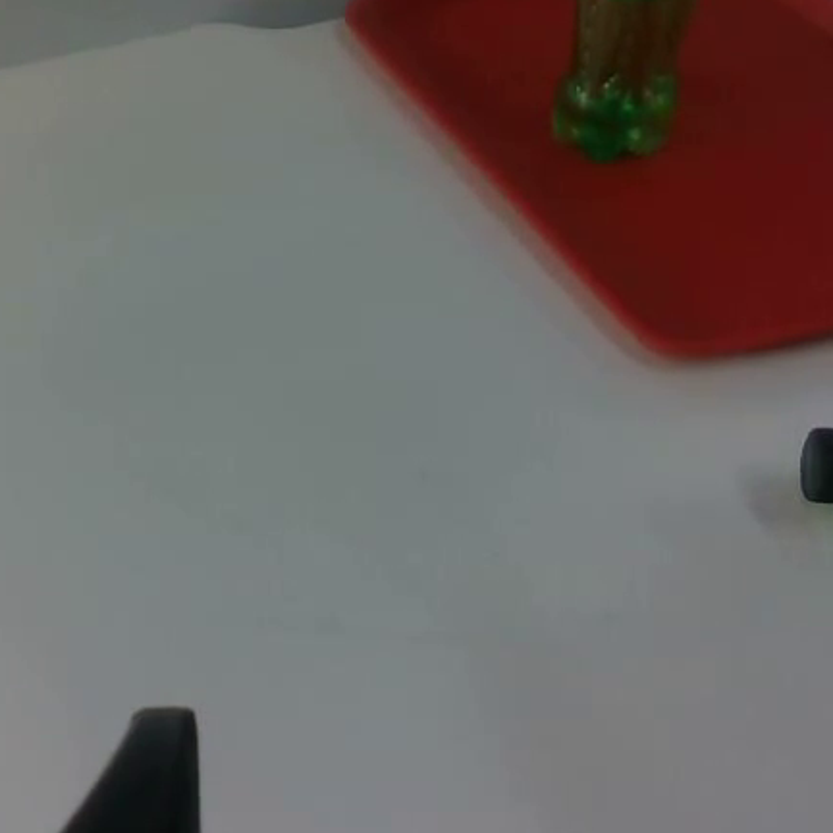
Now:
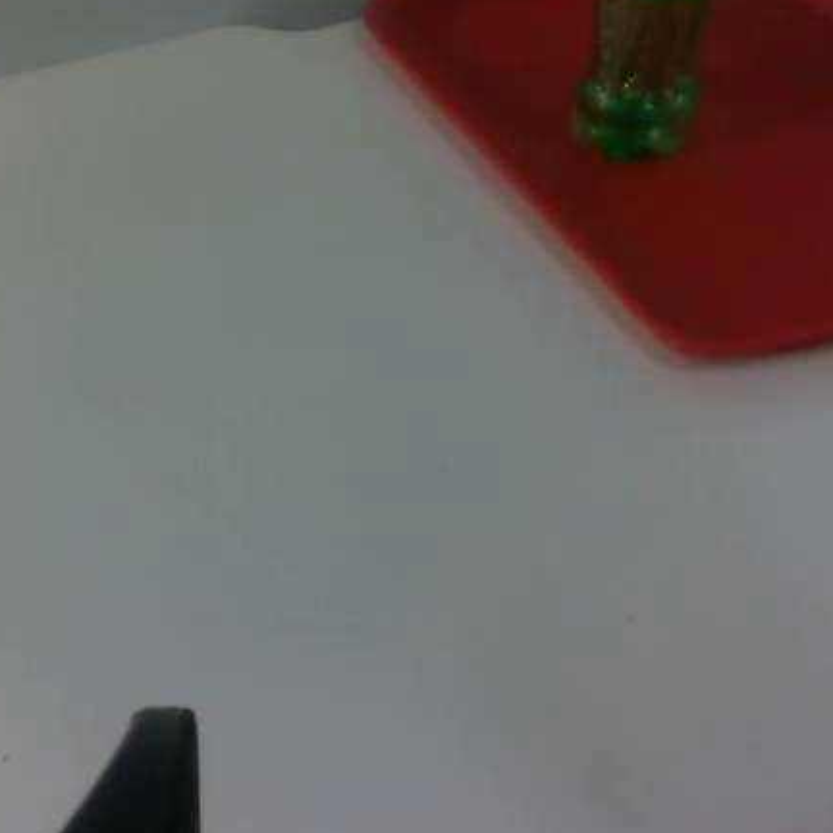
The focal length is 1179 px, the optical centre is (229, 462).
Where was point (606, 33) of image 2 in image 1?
[586, 34]
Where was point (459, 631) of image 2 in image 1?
[441, 628]
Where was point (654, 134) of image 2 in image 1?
[634, 134]
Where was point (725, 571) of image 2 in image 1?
[704, 569]
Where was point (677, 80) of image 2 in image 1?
[657, 80]
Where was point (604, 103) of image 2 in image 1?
[584, 103]
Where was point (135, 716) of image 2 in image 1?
on the gripper
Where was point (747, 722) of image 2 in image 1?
[725, 718]
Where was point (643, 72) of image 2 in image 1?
[622, 73]
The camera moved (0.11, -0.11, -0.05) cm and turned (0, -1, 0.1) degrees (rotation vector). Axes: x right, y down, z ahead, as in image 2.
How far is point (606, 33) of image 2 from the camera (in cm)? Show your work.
Same point in image 1: (586, 34)
Lens distortion: small
Corrected for the turn = (586, 34) rotated by (0, 1, -0.1) degrees = (608, 31)
Shift in x = 608 - 606 = 2 px, too small to triangulate
Depth by eye ~ 58.6 cm
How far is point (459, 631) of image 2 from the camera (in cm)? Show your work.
Same point in image 1: (441, 628)
Lens distortion: small
Corrected for the turn = (441, 628) rotated by (0, 1, -0.1) degrees = (463, 628)
Shift in x = 463 - 459 = 4 px, too small to triangulate
Depth by eye ~ 45.4 cm
